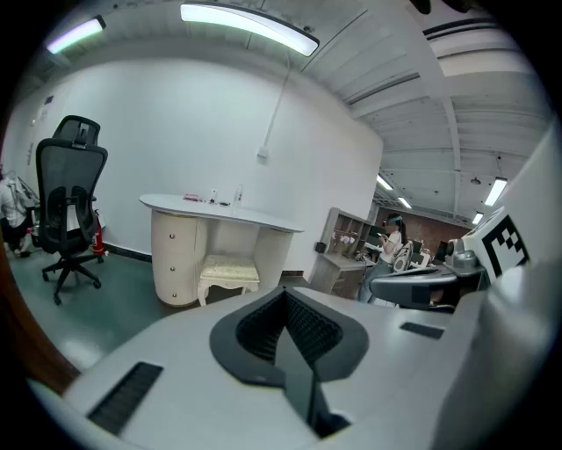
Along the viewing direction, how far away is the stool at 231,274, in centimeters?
The camera sees the stool at 231,274 at a depth of 72.7 centimeters.
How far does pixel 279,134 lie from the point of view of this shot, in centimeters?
The distance between the lens and pixel 279,134 is 118.7 centimeters.
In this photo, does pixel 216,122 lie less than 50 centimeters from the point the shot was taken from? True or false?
False.
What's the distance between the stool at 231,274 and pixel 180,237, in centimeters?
Measured in 3D, the distance from the stool at 231,274 to pixel 180,237 is 36.0 centimeters.
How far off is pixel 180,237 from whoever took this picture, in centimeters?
Pixel 180,237 sits 63.1 centimeters from the camera.
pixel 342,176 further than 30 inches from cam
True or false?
True.
